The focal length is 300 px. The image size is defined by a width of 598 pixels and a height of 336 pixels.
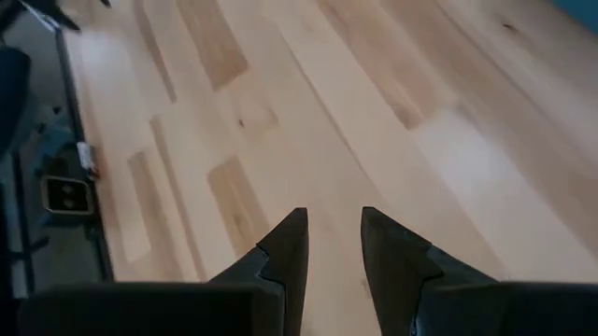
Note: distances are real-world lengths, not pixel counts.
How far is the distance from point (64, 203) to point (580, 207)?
0.43m

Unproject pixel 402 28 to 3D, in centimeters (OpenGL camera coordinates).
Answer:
(8.4, 12.1, -25.5)

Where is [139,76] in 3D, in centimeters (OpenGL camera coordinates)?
(-20.0, 11.7, -36.9)

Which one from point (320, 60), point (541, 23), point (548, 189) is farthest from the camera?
point (320, 60)

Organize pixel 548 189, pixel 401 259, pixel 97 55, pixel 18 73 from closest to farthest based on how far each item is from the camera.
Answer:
1. pixel 401 259
2. pixel 548 189
3. pixel 97 55
4. pixel 18 73

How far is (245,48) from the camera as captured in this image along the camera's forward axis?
1.032 feet

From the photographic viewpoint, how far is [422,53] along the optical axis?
24.3 centimetres

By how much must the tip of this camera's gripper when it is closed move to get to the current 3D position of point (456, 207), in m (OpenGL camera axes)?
(0.097, -0.007, -0.100)

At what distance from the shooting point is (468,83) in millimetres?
225

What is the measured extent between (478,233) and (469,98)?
98 millimetres

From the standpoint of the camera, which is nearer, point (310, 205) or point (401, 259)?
point (401, 259)

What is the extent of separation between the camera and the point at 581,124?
0.636ft

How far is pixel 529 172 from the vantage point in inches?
7.81

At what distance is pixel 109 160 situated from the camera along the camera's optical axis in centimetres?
35.4

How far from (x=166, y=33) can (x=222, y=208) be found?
0.24 metres

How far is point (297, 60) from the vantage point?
0.941 feet

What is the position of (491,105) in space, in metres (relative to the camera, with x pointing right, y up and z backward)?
(0.136, 0.048, -0.216)

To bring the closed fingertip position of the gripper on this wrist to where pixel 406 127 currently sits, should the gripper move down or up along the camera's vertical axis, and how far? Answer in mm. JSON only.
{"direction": "up", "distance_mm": 52}

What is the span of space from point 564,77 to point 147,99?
391mm

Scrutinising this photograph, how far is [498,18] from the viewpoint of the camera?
0.23m

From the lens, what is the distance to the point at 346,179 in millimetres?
243

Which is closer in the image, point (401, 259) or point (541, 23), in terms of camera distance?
point (401, 259)

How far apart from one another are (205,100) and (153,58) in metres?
0.11

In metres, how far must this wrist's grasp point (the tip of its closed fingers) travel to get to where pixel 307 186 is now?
0.14

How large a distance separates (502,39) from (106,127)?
42.0cm

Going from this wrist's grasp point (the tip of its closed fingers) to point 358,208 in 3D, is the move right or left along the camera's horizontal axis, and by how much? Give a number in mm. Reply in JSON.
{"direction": "right", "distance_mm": 33}

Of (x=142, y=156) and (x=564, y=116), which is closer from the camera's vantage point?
(x=564, y=116)
